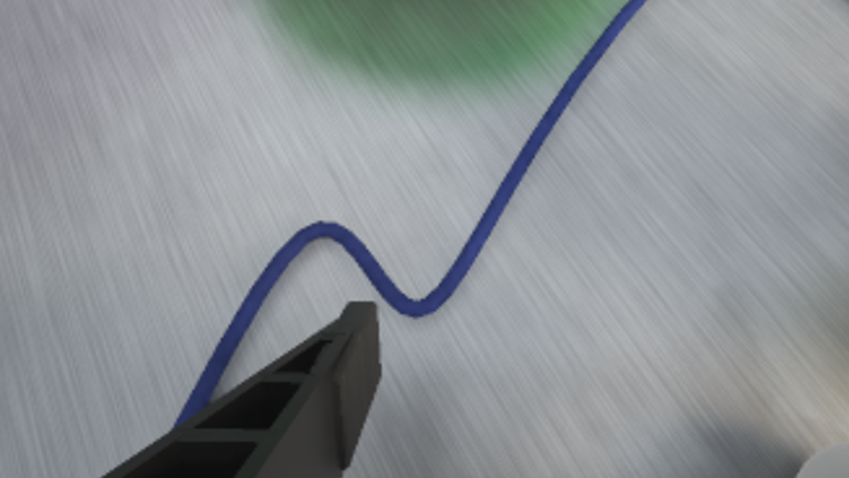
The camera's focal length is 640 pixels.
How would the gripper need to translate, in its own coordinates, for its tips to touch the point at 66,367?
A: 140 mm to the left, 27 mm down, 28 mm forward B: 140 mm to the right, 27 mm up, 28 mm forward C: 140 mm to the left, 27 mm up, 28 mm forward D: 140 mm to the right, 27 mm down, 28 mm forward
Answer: A
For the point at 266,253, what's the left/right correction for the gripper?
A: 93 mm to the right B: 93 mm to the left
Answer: B
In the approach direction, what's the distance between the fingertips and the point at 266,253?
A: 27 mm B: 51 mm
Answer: B
